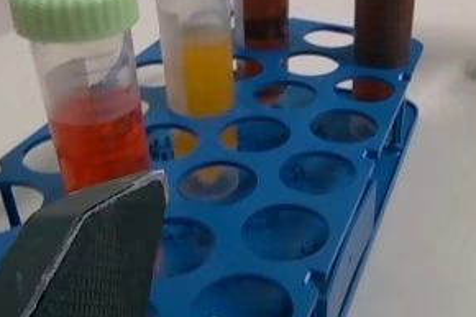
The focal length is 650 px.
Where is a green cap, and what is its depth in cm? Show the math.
Location: (71, 4)
Endpoints: (10, 4), (137, 4)
Size in pixels = 137 − 10 = 127 px
Physical size ≈ 3.3 cm
Distance from the camera = focal length × physical size ÷ size in pixels = 650 × 3.3 ÷ 127 = 16.9 cm
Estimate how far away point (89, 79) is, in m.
0.187
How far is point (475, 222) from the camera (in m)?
0.282
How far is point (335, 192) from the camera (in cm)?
22.6
